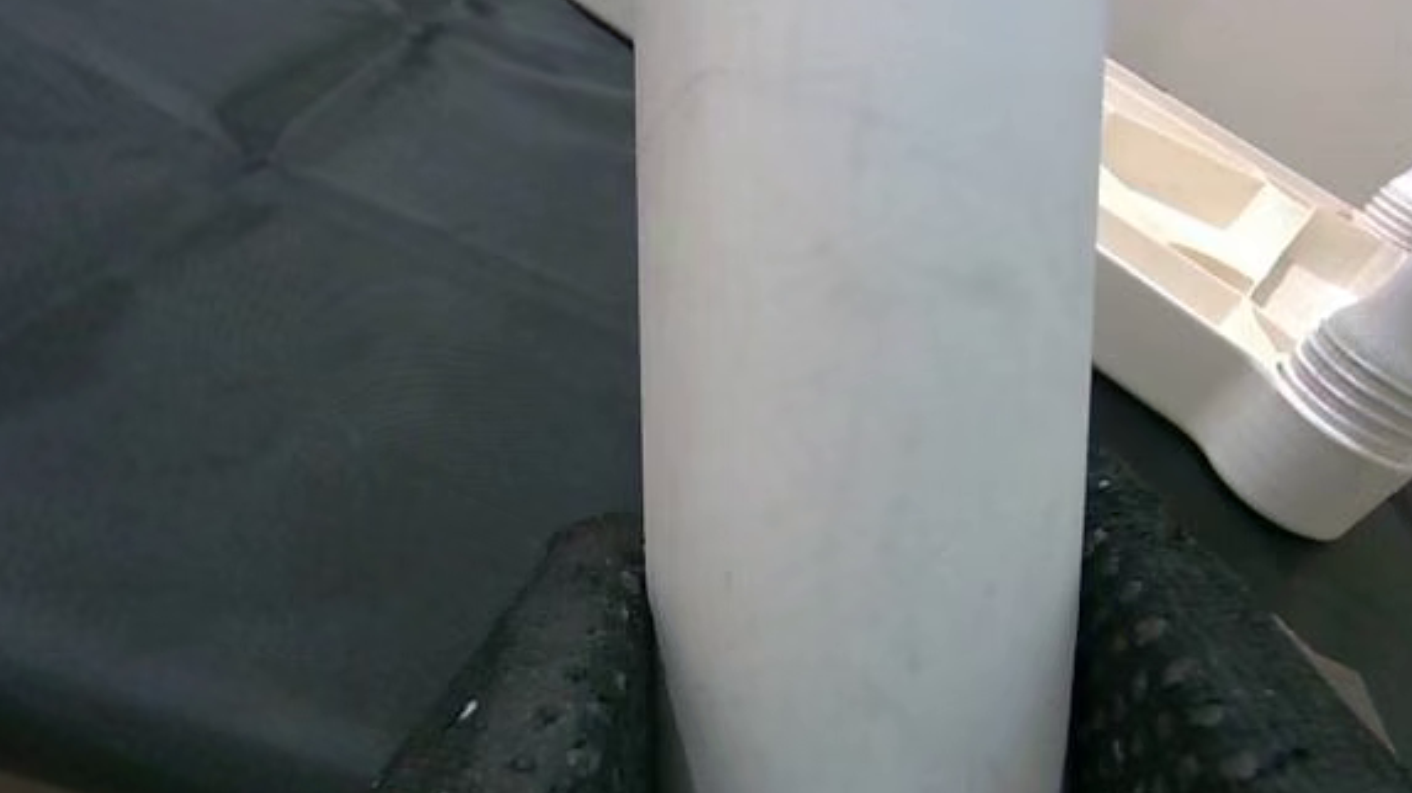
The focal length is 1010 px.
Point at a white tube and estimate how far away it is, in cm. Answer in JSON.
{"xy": [871, 40], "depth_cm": 6.5}
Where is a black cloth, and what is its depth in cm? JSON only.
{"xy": [306, 274], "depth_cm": 25.2}
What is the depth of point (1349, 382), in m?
0.342
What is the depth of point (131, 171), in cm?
25.5
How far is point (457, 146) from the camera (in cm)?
33.3
